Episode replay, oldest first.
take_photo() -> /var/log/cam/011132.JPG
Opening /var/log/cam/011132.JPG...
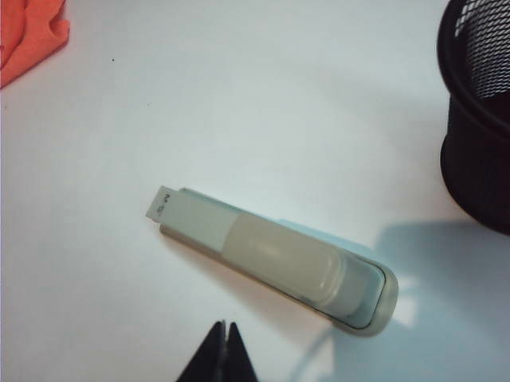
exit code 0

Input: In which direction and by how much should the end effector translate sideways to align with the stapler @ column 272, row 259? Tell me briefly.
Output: About 1.3 cm right.
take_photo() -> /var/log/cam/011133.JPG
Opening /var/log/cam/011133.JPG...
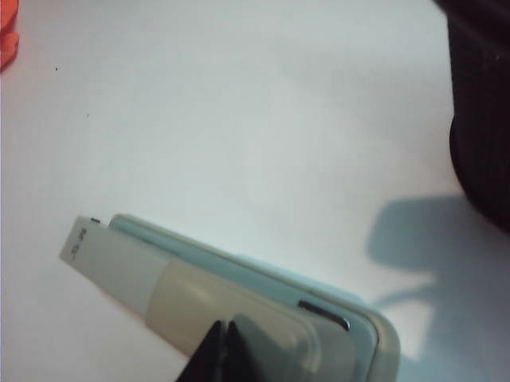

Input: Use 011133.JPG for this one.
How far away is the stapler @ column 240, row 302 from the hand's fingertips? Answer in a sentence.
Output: Distance is 1.2 cm.
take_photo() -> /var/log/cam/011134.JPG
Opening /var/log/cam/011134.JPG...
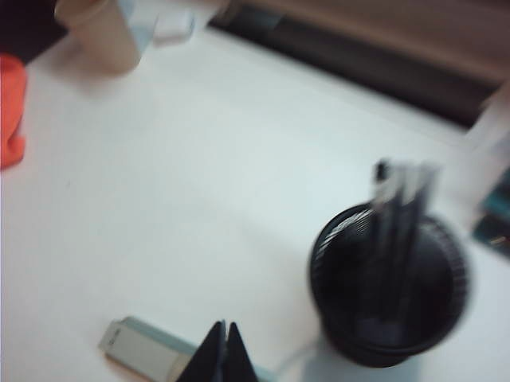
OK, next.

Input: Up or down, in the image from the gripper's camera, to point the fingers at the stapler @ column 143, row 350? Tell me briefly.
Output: Direction: down.
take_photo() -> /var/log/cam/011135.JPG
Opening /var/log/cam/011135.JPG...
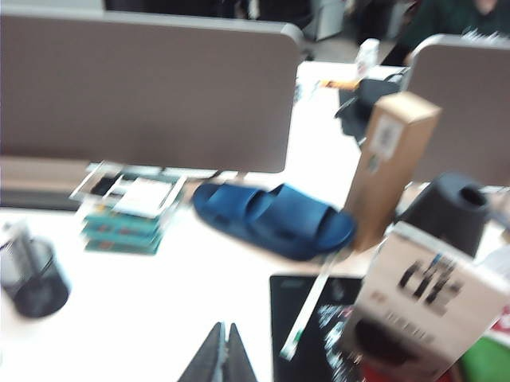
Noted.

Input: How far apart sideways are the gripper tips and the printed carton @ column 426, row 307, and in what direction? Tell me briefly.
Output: For the printed carton @ column 426, row 307: 18.5 cm right.
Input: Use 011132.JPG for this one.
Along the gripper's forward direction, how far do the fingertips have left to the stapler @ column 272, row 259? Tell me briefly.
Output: Approximately 6.4 cm.
